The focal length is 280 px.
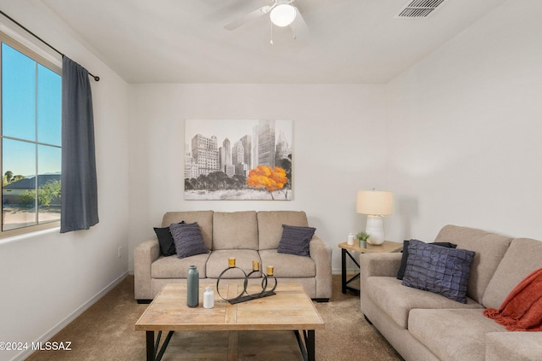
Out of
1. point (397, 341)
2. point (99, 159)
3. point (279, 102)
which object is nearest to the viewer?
point (397, 341)

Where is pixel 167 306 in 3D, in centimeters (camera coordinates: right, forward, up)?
(-73, 201, -89)

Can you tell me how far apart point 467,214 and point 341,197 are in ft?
5.62

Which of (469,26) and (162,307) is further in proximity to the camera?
(469,26)

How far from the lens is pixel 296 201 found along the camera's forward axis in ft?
13.6

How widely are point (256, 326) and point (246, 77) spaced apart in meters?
3.12

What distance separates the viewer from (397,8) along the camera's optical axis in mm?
2339

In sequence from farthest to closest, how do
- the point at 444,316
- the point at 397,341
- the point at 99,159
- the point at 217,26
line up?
the point at 99,159
the point at 217,26
the point at 397,341
the point at 444,316

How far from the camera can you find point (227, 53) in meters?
3.12

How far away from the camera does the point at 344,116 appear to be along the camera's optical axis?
420 centimetres

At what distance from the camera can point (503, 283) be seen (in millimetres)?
1916

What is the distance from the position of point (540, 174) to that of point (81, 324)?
3969 millimetres

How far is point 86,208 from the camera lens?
9.00 feet

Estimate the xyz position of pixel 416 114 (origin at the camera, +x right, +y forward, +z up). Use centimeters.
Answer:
(179, 349, 81)

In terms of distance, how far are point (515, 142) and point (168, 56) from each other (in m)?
3.39

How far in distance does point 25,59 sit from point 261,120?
2.60m

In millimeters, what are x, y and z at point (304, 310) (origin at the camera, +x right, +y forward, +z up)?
(234, 1972, -901)

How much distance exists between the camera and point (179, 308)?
6.50ft

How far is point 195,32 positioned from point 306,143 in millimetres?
2121

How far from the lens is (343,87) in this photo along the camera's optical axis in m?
4.18

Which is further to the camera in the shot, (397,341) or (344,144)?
(344,144)

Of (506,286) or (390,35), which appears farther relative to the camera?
(390,35)

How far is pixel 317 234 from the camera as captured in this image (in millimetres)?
4147
